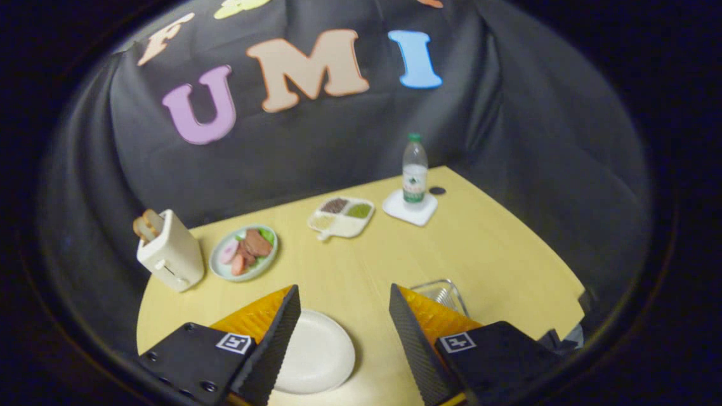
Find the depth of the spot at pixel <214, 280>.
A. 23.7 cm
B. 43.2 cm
B.
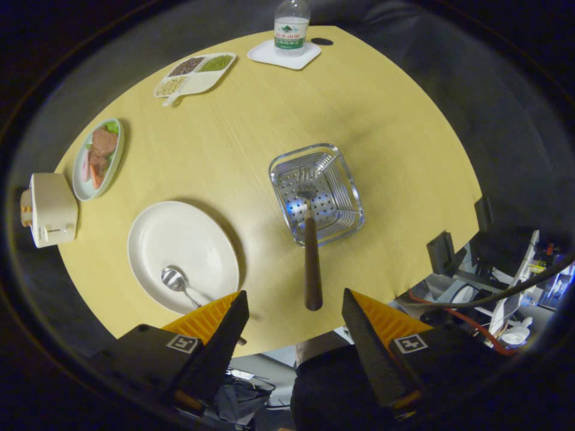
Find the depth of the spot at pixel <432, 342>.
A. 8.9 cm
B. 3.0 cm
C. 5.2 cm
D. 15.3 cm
C.
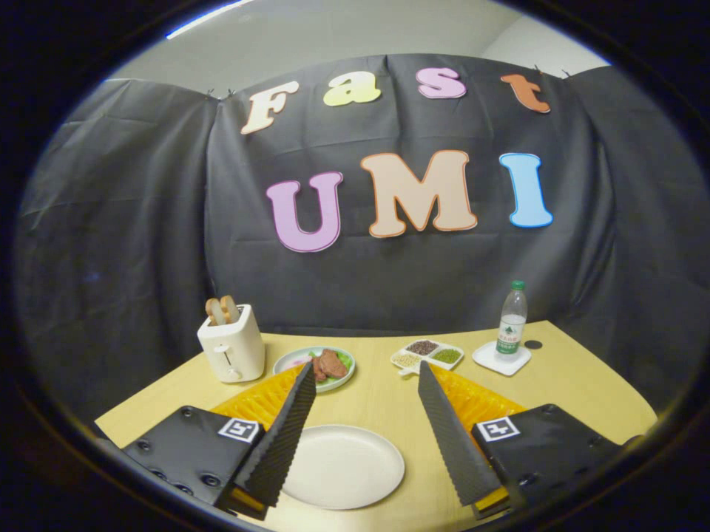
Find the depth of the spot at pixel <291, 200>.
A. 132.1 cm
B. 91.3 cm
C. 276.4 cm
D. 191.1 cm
B.
